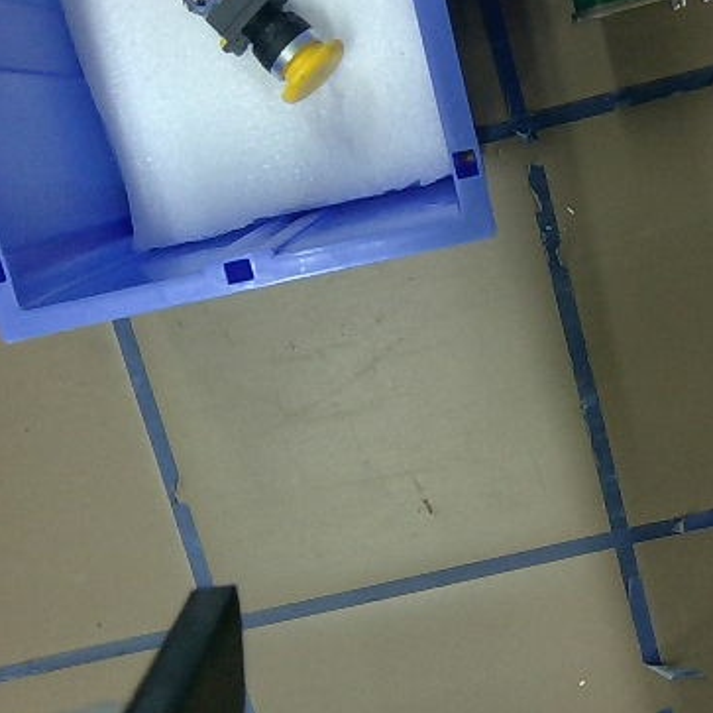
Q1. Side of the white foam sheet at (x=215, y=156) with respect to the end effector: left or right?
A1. left

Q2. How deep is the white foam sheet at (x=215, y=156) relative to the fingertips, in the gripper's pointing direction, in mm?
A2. 304

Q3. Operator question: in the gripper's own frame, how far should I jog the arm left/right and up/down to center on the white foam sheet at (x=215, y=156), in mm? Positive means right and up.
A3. [-128, 85]

